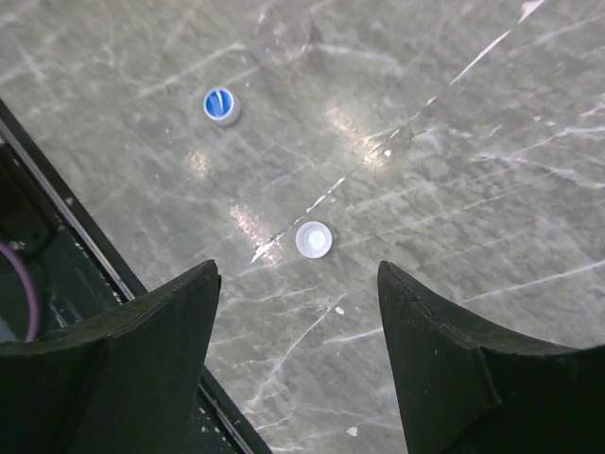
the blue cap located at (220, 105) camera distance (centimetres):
33.1
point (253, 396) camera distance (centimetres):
34.1
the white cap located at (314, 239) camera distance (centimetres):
31.9
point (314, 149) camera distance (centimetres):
33.1
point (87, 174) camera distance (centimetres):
37.3
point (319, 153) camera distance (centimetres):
33.0
